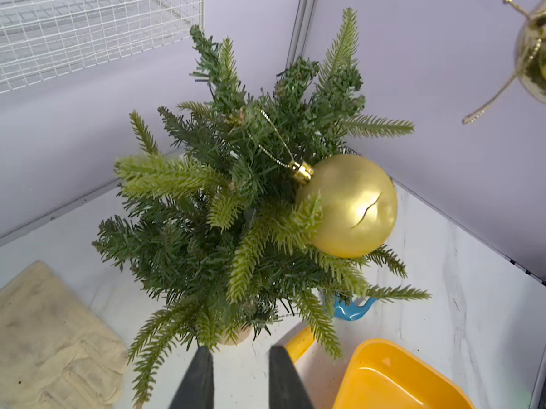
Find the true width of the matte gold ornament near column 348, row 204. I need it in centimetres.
about 4.3 centimetres

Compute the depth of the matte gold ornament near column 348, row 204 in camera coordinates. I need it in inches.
about 6.3 inches

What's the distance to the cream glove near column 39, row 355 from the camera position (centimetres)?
about 40.4 centimetres

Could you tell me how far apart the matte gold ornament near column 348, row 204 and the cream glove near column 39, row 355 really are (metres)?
about 0.454 metres

